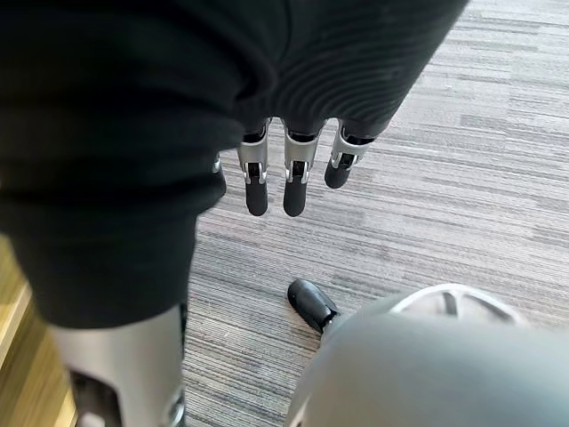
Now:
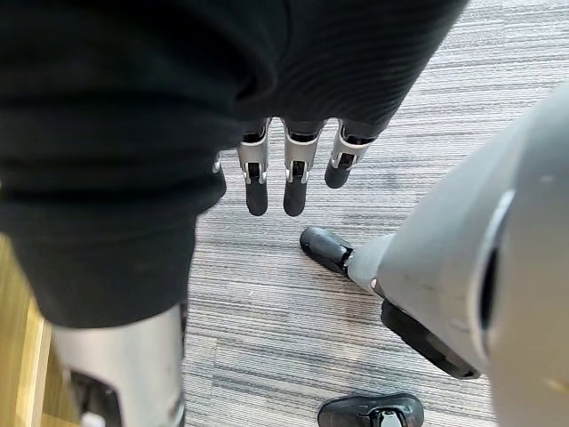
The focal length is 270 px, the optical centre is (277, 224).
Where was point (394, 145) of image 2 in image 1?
[391, 220]
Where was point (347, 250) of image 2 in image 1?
[331, 312]
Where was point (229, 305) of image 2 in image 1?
[201, 343]
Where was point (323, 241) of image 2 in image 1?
[310, 297]
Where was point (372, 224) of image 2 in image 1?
[360, 290]
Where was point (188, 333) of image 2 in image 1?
hidden
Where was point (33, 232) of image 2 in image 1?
on the gripper
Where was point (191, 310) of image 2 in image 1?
hidden
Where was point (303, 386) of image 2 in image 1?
out of view
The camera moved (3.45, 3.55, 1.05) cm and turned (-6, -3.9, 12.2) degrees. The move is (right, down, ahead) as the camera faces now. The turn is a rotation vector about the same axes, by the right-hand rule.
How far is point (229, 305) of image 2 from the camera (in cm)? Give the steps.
In image 1: (201, 343)
Lens distortion: small
With the camera's turn undone = (201, 343) rotated by (6, 3.9, -12.2) degrees = (245, 320)
Disparity in x = 245 - 229 = 16 px
Pixels from centre = 245 - 277 = -32 px
Depth = (focal length × move right - pixels from centre × move ahead) / disparity = (270 × 3.45 - (-32) × 1.05) / 16 = (931.5 - (-33.6)) / 16 = 965.1 / 16 = 60.3 cm
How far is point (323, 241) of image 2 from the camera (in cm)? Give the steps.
In image 1: (310, 297)
Lens distortion: small
With the camera's turn undone = (310, 297) rotated by (6, 3.9, -12.2) degrees = (339, 258)
Disparity in y = 258 - 241 = 17 px
Pixels from centre = 258 - 224 = 34 px
Depth = (focal length × move down - pixels from centre × move ahead) / disparity = (270 × 3.55 - 34 × 1.05) / 17 = (958.5 - 35.7) / 17 = 922.8 / 17 = 54.3 cm
